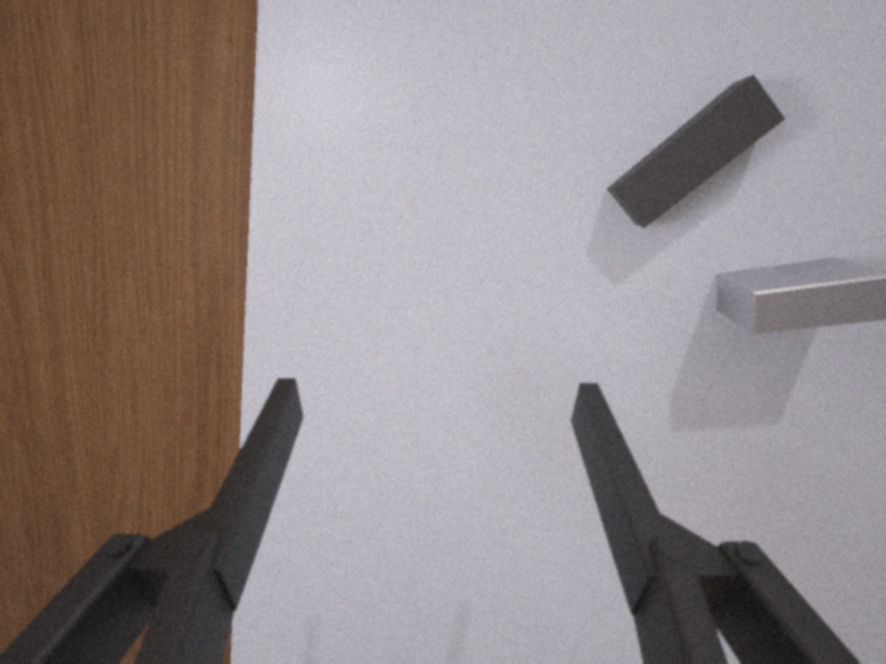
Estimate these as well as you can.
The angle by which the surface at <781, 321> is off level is 0°.
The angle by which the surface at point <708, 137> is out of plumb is 90°.
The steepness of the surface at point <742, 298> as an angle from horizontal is 90°.
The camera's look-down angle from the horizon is 70°.
